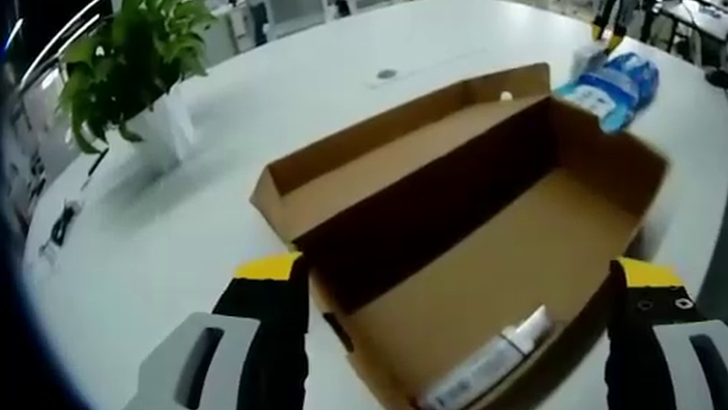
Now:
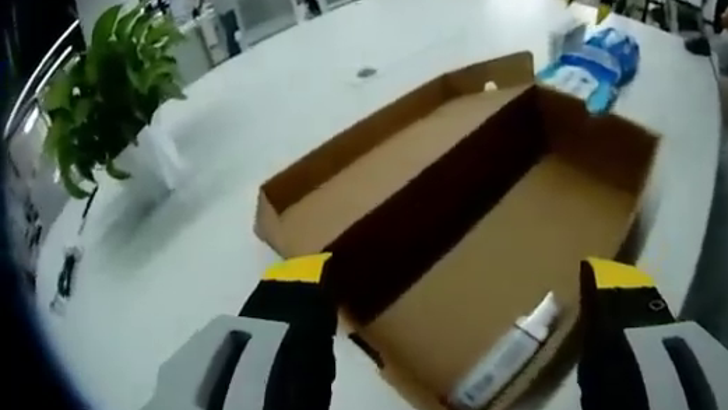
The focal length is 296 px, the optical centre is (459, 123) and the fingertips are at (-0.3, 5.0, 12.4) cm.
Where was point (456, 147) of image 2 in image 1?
[460, 148]
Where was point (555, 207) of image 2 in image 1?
[559, 221]
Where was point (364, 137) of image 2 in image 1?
[376, 132]
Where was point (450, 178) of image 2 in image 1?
[453, 178]
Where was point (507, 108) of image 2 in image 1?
[518, 116]
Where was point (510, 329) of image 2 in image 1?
[495, 338]
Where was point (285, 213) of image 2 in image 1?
[288, 196]
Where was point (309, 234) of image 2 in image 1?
[304, 215]
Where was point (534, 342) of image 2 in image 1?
[518, 353]
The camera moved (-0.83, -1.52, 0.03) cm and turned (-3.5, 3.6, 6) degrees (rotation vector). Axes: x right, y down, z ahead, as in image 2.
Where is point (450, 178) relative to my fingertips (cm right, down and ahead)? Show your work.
Match in image 1: (453, 178)
Lens distortion: small
Without the rotation = (453, 178) rotated by (3.5, -3.6, -6) degrees = (439, 161)
Shift in y = 161 − 178 = -17 px
Pixels from centre = 161 − 123 = 38 px
Depth = (focal length × move down − pixels from centre × move ahead) / shift = (296 × (-1.52) − 38 × 0.03) / (-17) = (-449.92 − 1.14) / (-17) = -451.06 / (-17) = 26.5 cm
Right of the camera = (x − centre x) × depth / focal length = (450 − 459) × 26.5 / 296 = -0.8 cm
Down from the camera = (y − centre y) × depth / focal length = (178 − 123) × 26.5 / 296 = 4.9 cm
From the fingertips = (right, down, depth) − fingertips = (-0.8, 4.9, 26.5) − (-0.3, 5.0, 12.4) = (-0.5, -0.1, 14.1) cm
Between the fingers? no
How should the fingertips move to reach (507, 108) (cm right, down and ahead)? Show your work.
Match in image 1: (518, 116)
Lens distortion: small
Without the rotation = (518, 116) rotated by (3.5, -3.6, -6) degrees = (497, 93)
Shift in y = 93 − 108 = -15 px
Pixels from centre = 93 − 123 = -30 px
Depth = (focal length × move down − pixels from centre × move ahead) / shift = (296 × (-1.52) − (-30) × 0.03) / (-15) = (-449.92 − (-0.9)) / (-15) = -449.02 / (-15) = 29.9 cm
Right of the camera = (x − centre x) × depth / focal length = (507 − 459) × 29.9 / 296 = 4.8 cm
Down from the camera = (y − centre y) × depth / focal length = (108 − 123) × 29.9 / 296 = -1.5 cm
From the fingertips = (right, down, depth) − fingertips = (4.8, -1.5, 29.9) − (-0.3, 5.0, 12.4) = (5.1, -6.5, 17.5) cm
Between the fingers? no
